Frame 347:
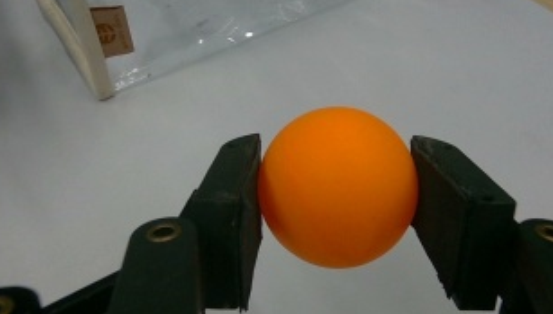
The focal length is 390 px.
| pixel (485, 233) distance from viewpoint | 6.7cm |
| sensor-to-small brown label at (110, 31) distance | 23.1cm |
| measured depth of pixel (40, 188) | 22.1cm |
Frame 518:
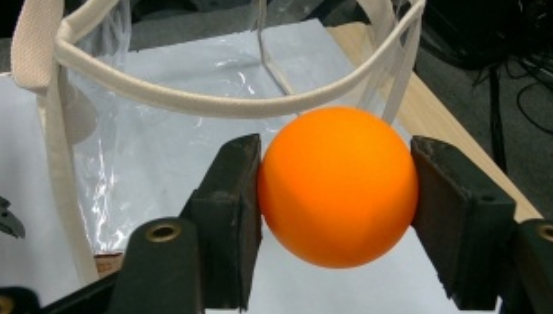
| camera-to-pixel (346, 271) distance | 34.0cm |
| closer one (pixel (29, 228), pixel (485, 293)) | pixel (485, 293) |
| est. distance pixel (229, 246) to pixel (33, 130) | 38.1cm |
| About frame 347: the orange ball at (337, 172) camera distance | 7.3cm |
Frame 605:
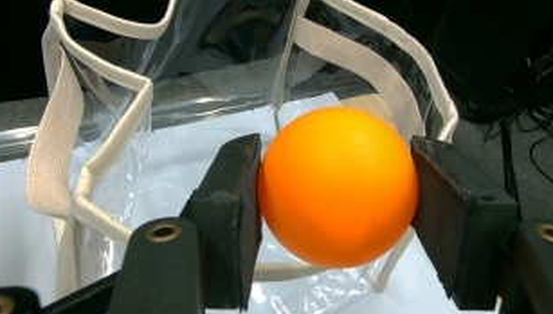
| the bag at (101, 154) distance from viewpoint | 16.8cm |
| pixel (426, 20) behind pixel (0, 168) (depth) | 98.6cm |
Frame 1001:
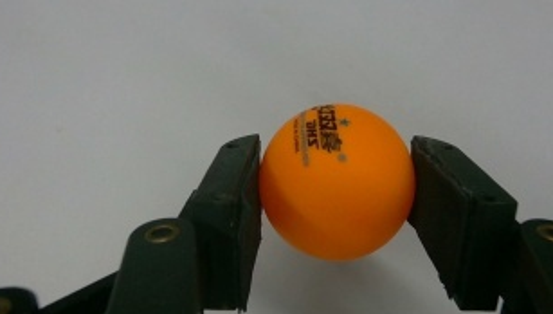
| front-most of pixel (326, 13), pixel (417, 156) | pixel (417, 156) |
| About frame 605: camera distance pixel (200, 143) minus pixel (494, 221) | 38.8cm |
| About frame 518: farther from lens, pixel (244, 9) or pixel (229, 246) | pixel (244, 9) |
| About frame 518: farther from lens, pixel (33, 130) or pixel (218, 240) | pixel (33, 130) |
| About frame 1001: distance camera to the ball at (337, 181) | 7.4cm |
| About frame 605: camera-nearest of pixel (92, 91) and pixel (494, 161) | pixel (92, 91) |
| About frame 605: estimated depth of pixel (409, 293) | 36.3cm |
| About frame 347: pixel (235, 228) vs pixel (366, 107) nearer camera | pixel (235, 228) |
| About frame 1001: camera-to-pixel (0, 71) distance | 18.0cm |
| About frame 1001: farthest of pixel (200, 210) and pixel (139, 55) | pixel (139, 55) |
